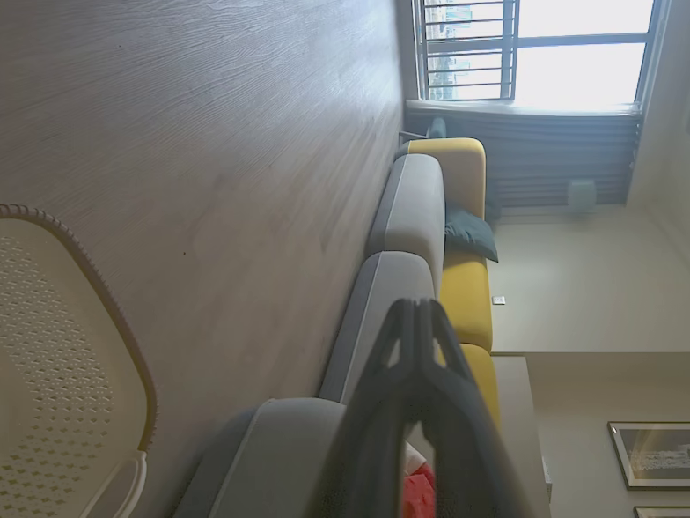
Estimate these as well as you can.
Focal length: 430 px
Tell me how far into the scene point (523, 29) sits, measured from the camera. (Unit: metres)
3.49 meters
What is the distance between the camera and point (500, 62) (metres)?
3.64 meters
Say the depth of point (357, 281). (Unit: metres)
1.82 meters
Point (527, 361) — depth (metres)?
2.44 meters
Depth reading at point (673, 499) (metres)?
1.94 meters
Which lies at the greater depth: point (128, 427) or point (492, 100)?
Point (492, 100)
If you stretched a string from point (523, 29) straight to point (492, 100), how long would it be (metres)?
0.64 meters
